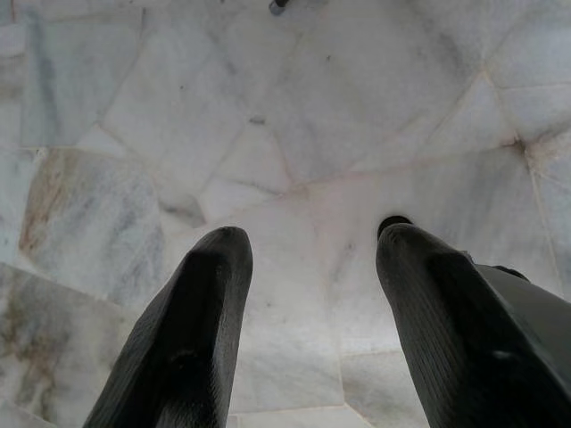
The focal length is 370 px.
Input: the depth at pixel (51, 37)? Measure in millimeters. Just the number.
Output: 915
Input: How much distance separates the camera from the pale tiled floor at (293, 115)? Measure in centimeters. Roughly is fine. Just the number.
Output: 72
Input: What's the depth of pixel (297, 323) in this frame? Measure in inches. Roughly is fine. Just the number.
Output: 28
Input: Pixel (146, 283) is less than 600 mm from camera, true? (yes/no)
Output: no
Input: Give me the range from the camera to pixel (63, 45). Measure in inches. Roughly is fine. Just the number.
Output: 36
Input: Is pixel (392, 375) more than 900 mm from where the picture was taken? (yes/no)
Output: no
